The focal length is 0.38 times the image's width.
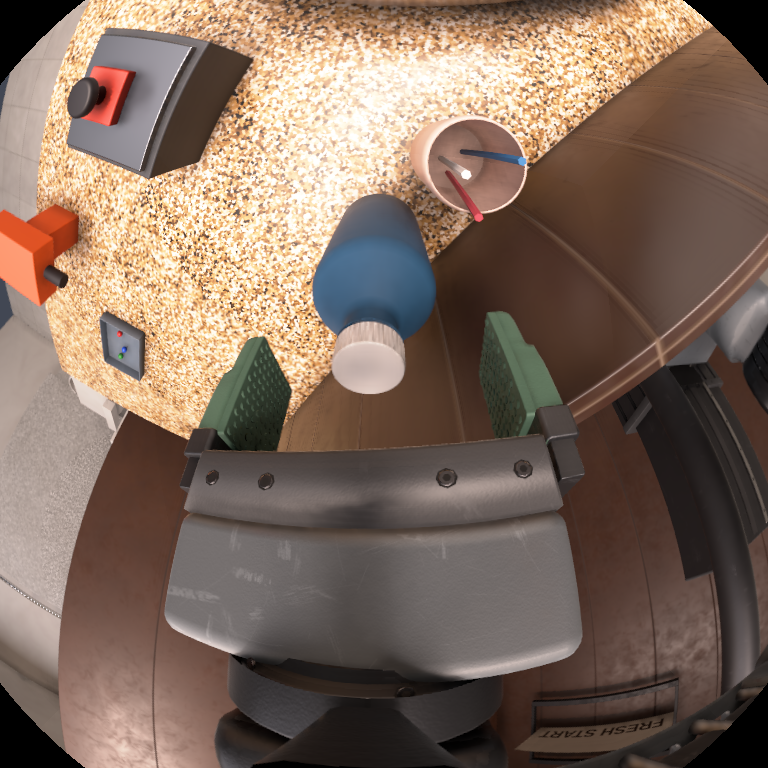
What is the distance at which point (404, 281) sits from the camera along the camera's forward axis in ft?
0.526

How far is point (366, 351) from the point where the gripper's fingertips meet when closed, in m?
0.005

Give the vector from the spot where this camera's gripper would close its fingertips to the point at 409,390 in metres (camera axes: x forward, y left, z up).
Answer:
(0.112, -0.024, -0.018)

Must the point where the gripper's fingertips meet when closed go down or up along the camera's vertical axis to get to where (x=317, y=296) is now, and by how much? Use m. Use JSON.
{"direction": "up", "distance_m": 0.042}

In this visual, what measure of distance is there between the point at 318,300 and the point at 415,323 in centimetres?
6.3

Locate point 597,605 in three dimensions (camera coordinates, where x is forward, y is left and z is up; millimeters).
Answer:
(837, -1009, -1047)

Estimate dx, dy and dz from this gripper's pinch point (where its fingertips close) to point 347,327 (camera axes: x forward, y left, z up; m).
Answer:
(0.010, 0.015, 0.015)

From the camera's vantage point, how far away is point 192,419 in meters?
0.572

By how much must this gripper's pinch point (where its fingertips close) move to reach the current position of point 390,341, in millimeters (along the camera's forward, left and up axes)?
(4, -6, 7)

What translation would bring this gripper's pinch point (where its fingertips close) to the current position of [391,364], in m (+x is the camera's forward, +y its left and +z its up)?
(0.007, -0.007, -0.004)

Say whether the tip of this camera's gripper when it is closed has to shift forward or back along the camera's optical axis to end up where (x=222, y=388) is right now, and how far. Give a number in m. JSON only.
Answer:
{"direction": "back", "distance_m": 0.030}

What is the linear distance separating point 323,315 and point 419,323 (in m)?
0.063

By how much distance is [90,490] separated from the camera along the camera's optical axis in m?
1.149

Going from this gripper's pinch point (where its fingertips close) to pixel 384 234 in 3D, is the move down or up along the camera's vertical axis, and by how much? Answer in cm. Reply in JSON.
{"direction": "up", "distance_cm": 7.7}

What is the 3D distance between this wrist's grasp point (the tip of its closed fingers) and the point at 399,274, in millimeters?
58

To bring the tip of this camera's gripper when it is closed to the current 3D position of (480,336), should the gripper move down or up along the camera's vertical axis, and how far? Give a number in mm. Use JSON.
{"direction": "up", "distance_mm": 20}

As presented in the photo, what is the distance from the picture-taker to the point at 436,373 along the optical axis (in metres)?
0.222

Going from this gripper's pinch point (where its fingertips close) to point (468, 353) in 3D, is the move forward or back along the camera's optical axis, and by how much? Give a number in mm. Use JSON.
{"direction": "forward", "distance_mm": 69}

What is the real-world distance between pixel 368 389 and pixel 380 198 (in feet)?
0.640

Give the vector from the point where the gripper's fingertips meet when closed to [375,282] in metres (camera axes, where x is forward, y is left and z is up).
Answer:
(0.024, 0.001, 0.043)
